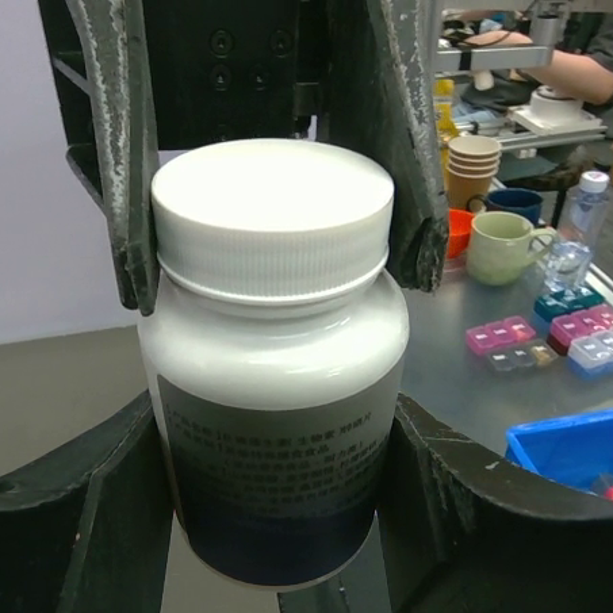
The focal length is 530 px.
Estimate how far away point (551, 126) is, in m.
1.222
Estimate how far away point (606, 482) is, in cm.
51.2
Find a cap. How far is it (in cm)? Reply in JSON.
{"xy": [274, 213], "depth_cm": 7.4}
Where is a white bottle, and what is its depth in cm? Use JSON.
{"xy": [274, 348], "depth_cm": 8.1}
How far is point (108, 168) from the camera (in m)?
0.083
